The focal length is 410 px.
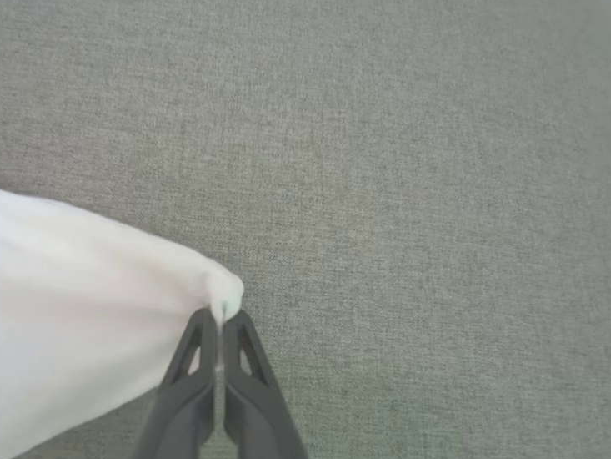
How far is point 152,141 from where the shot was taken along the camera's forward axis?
0.165 meters

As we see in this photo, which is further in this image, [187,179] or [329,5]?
[329,5]

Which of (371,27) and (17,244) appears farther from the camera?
(371,27)

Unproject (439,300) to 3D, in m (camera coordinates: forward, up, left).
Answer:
(0.180, -0.029, -0.052)

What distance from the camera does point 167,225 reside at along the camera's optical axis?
0.153 meters

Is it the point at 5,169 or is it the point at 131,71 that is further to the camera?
the point at 131,71

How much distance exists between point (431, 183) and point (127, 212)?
133 mm

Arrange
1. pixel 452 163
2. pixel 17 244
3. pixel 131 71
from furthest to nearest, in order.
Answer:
pixel 452 163 > pixel 131 71 > pixel 17 244

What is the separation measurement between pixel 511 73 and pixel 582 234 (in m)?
0.096

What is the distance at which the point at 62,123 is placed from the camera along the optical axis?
0.510 ft

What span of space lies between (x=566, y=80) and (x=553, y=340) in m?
0.159

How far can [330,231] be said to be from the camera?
175 millimetres

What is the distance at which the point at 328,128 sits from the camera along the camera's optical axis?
196mm

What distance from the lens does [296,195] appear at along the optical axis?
0.177m

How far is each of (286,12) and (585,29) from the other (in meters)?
0.203

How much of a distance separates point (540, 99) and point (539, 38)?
53mm

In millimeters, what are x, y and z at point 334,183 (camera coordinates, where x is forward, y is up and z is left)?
(185, 20, -12)

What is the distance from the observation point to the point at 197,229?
0.156m

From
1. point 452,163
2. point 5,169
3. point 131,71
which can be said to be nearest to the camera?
point 5,169

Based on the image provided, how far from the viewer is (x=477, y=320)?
0.182 m

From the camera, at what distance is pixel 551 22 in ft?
0.961

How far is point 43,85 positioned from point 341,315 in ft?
0.511

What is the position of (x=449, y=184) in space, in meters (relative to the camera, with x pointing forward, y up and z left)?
(0.205, 0.020, -0.063)
